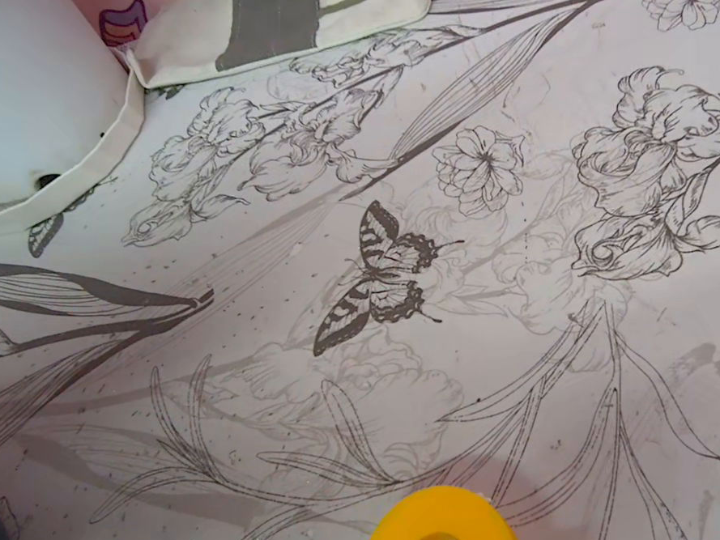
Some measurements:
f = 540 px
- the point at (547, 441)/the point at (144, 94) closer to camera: the point at (547, 441)
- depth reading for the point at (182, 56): 18.5 inches
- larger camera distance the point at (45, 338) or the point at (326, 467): the point at (45, 338)
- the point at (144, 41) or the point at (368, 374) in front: the point at (368, 374)
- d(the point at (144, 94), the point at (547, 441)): 15.7 inches
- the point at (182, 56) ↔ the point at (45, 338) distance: 8.6 inches
